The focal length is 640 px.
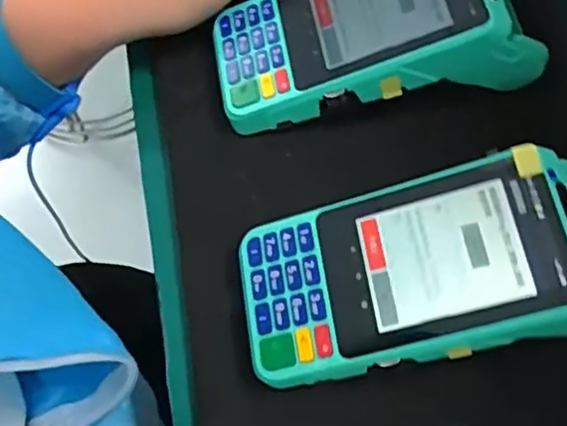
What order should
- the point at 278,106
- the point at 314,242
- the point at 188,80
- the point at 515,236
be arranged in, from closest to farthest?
the point at 515,236 → the point at 314,242 → the point at 278,106 → the point at 188,80

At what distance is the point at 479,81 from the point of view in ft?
1.08

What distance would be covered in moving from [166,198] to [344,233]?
115 millimetres

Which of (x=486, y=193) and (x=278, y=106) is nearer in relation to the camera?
(x=486, y=193)

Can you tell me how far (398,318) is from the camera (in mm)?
259

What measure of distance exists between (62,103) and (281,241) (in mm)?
171

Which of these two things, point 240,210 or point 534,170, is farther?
point 240,210

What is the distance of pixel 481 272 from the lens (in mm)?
254

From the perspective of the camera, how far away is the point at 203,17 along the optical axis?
357mm

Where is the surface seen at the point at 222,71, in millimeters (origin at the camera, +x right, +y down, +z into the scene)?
(-32, -75, 342)

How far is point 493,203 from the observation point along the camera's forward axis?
0.860ft

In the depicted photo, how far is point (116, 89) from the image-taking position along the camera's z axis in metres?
1.18

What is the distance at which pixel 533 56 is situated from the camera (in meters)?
0.32

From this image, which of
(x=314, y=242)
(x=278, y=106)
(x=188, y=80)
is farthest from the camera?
(x=188, y=80)

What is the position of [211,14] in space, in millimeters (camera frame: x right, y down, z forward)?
(-39, -110, 357)

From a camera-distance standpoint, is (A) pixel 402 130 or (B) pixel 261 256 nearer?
(B) pixel 261 256

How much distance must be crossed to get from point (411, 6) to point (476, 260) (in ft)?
0.45

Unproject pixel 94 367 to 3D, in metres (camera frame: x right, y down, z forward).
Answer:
(-0.080, 0.066, 0.280)

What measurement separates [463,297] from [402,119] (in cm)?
12.1

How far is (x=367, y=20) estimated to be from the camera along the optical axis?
327 mm

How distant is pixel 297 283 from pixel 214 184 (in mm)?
89

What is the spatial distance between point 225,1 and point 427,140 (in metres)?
0.14

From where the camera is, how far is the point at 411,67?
1.016 feet
